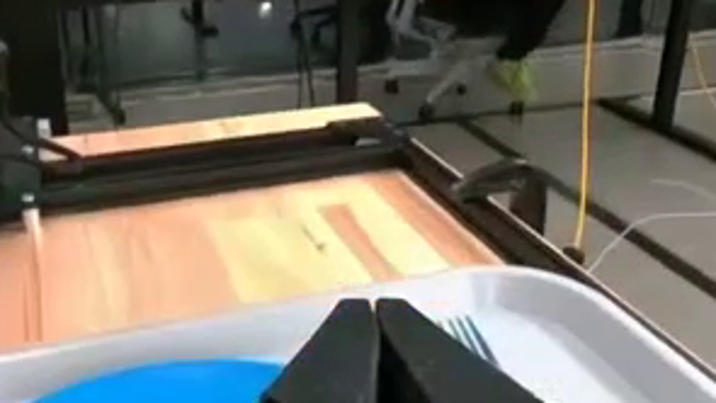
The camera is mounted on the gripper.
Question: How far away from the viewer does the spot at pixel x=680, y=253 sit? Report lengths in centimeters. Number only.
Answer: 232.8

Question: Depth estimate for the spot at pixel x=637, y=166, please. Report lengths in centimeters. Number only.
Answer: 290.7

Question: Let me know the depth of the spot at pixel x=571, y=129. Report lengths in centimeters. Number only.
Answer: 320.7

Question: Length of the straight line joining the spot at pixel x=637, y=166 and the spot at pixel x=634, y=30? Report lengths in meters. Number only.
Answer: 1.426

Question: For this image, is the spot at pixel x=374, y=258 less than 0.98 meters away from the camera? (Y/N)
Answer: Y

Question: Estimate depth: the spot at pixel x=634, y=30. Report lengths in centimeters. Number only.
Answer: 406.8

